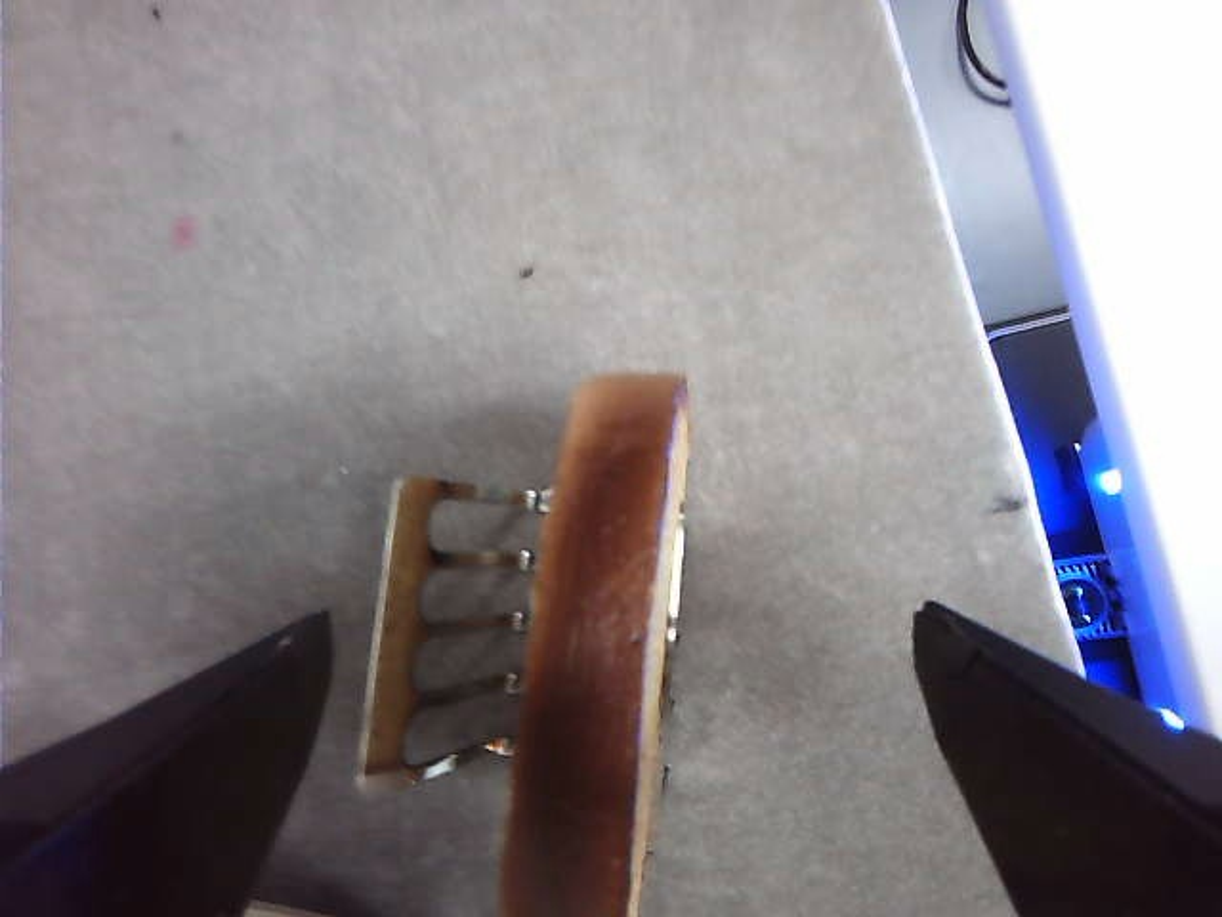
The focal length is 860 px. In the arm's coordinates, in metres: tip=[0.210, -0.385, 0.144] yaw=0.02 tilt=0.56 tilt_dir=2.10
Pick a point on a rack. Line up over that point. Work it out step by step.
Rack: pixel (411, 631)
Where the gripper would land: (755, 602)
Gap right in the image ~ -0.082 m
Gap up in the image ~ -0.006 m
Image right, in the arm's axes = (cos(yaw), sin(yaw)) = (cos(0.02), sin(0.02)) = (1.000, 0.020)
Image up, in the arm's axes = (-sin(yaw), cos(yaw)) = (-0.020, 1.000)
Move = gap right * image right + gap up * image up = -0.082 * (1.000, 0.020) + (-0.006) * (-0.020, 1.000) = (-0.082, -0.008) m
Target = tip + move = (0.210, -0.385) + (-0.082, -0.008) = (0.128, -0.393) m
Length of the move = sqrt((-0.082)**2 + (-0.008)**2) = 0.082 m
Lined up before moving (within 0.02 m)? 0.082 >= 0.02, so no
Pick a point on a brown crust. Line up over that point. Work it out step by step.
Brown crust: pixel (611, 478)
Where the gripper would land: (755, 602)
Gap right in the image ~ -0.001 m
Gap up in the image ~ 0.023 m
Image right, in the arm's axes = (cos(yaw), sin(yaw)) = (cos(0.02), sin(0.02)) = (1.000, 0.020)
Image up, in the arm's axes = (-sin(yaw), cos(yaw)) = (-0.020, 1.000)
Move = gap right * image right + gap up * image up = -0.001 * (1.000, 0.020) + 0.023 * (-0.020, 1.000) = (-0.001, 0.023) m
Target = tip + move = (0.210, -0.385) + (-0.001, 0.023) = (0.209, -0.362) m
Length of the move = sqrt((-0.001)**2 + 0.023**2) = 0.023 m
Lined up before moving (within 0.02 m)? 0.023 >= 0.02, so no
